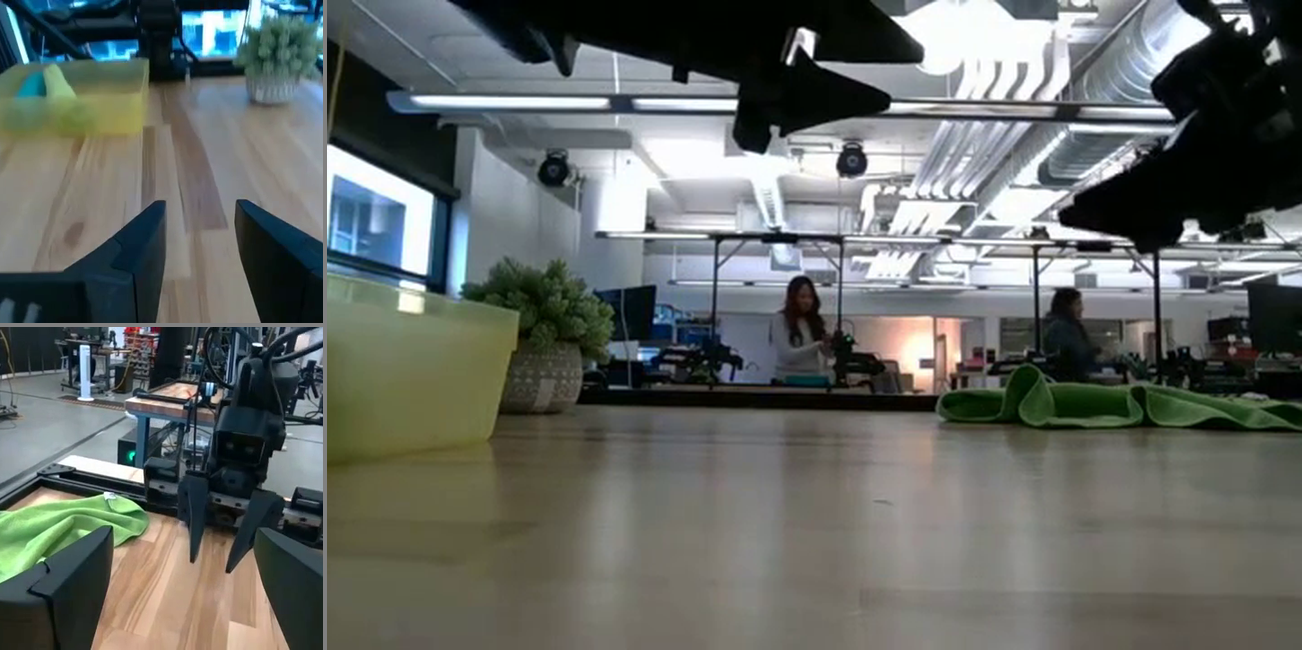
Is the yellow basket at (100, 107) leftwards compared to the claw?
yes

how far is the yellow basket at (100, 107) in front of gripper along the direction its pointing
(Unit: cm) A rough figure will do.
33 centimetres

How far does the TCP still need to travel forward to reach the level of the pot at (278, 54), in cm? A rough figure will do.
39 centimetres

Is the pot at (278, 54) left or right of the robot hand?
right

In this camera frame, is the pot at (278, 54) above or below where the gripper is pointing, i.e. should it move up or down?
up

